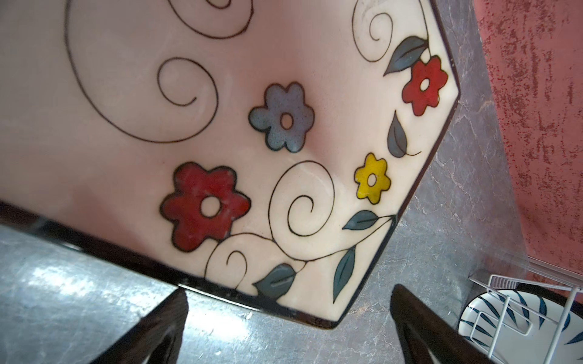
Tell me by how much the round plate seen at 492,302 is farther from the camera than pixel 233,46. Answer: 28.9 centimeters.
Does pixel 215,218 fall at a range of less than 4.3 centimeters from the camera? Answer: No.
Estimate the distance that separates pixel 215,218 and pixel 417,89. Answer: 16.9 centimeters.
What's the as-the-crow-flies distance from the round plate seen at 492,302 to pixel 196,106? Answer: 56.7 centimeters.
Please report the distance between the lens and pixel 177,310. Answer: 8.6 centimeters.
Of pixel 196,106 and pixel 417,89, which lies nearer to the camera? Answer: Pixel 196,106.
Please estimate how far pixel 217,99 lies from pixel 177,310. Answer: 8.7 centimeters.
